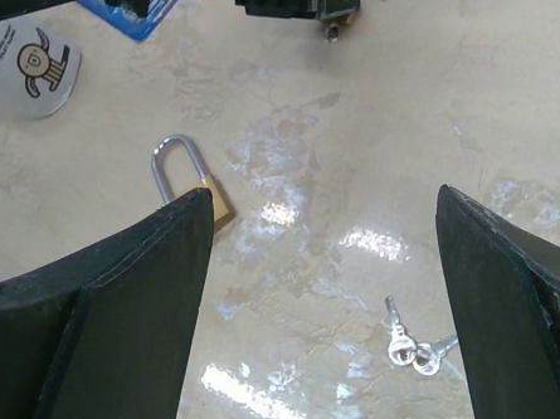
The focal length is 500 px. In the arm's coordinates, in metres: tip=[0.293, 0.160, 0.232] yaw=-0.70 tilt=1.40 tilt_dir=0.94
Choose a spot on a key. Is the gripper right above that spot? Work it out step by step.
Key: pixel (402, 347)
Going straight down, the gripper lands at: (451, 315)
Error right in the picture: about -0.034 m
Error up in the picture: about -0.018 m
Picture right, in the arm's axes = (cos(yaw), sin(yaw)) = (cos(-0.70), sin(-0.70)) = (0.765, -0.644)
Picture up, in the arm's axes = (-sin(yaw), cos(yaw)) = (0.644, 0.765)
Move = error right * picture right + error up * picture up = -0.034 * (0.765, -0.644) + (-0.018) * (0.644, 0.765) = (-0.038, 0.008) m
Target = tip + move = (0.293, 0.160) + (-0.038, 0.008) = (0.255, 0.168) m
Distance to move = sqrt((-0.038)^2 + 0.008^2) = 0.039 m
Lined up (within 0.02 m)? 0.039 >= 0.02, so no
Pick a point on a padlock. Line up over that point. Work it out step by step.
Padlock: pixel (223, 213)
Going straight down, the gripper lands at: (451, 315)
Error right in the picture: about -0.173 m
Error up in the picture: about 0.090 m
Picture right, in the arm's axes = (cos(yaw), sin(yaw)) = (cos(-0.70), sin(-0.70)) = (0.765, -0.644)
Picture up, in the arm's axes = (-sin(yaw), cos(yaw)) = (0.644, 0.765)
Move = error right * picture right + error up * picture up = -0.173 * (0.765, -0.644) + 0.090 * (0.644, 0.765) = (-0.074, 0.180) m
Target = tip + move = (0.293, 0.160) + (-0.074, 0.180) = (0.219, 0.340) m
Distance to move = sqrt((-0.074)^2 + 0.180^2) = 0.195 m
Lined up before moving (within 0.02 m)? 0.195 >= 0.02, so no
